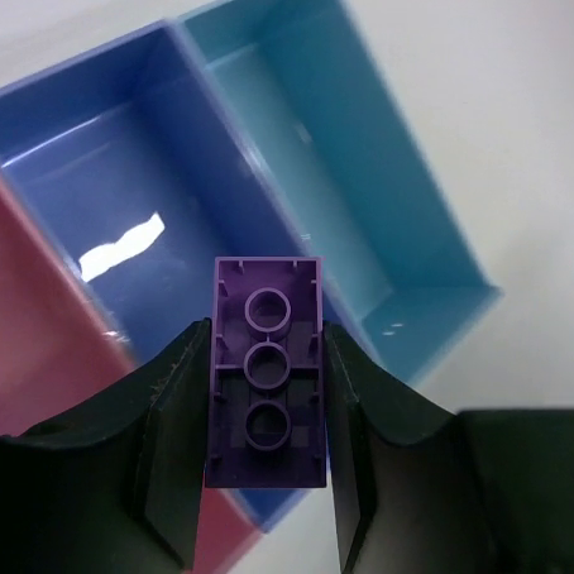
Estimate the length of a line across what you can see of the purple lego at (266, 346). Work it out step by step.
Physical size ≈ 6.2 cm
Edges: (266, 258), (266, 487)
Size in pixels = 487 - 258 = 229 px
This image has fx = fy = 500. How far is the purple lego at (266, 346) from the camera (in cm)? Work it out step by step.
Depth = focal length * physical size / size in pixels = 500 * 6.2 / 229 = 13.5 cm
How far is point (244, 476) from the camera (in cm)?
13.1
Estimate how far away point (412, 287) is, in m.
0.271
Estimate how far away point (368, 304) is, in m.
0.280
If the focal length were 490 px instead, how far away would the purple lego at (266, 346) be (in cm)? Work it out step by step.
Depth = focal length * physical size / size in pixels = 490 * 6.2 / 229 = 13.3 cm
